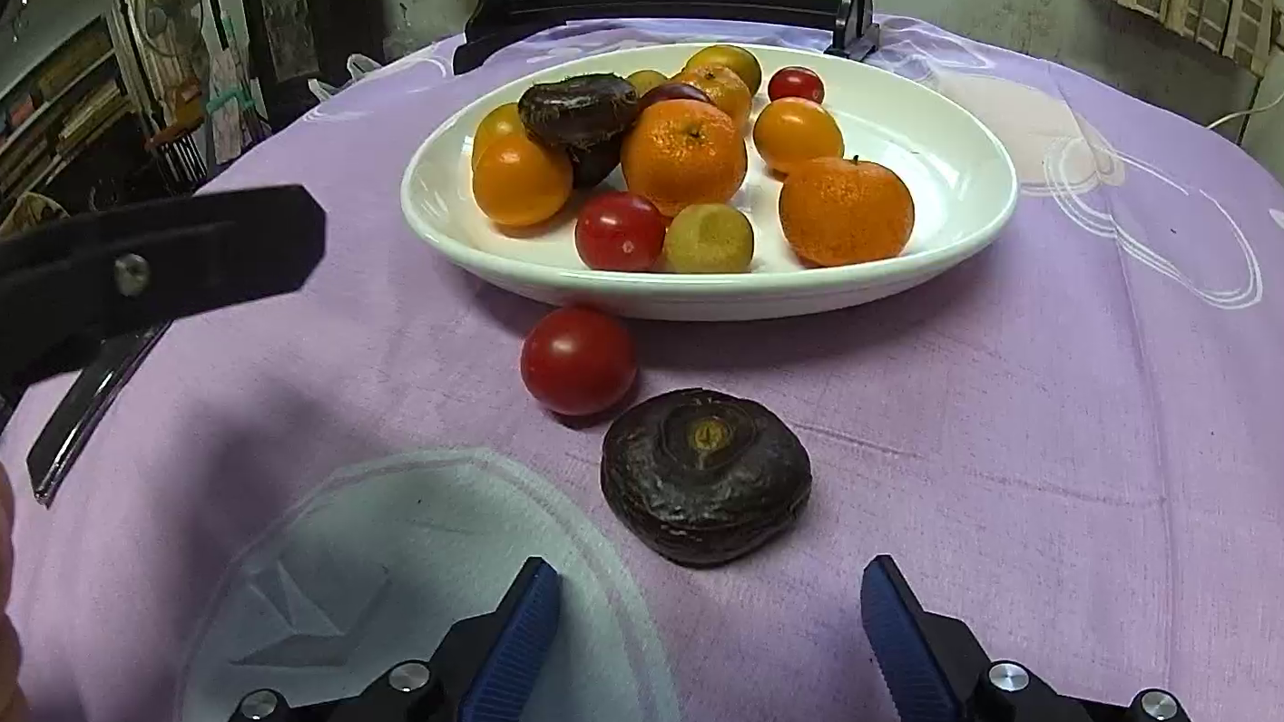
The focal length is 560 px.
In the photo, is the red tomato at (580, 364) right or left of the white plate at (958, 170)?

Left.

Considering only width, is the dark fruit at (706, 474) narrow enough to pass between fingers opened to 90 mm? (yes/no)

Yes.

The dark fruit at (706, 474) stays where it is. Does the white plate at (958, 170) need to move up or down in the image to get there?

Down.

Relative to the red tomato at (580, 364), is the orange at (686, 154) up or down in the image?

Up.

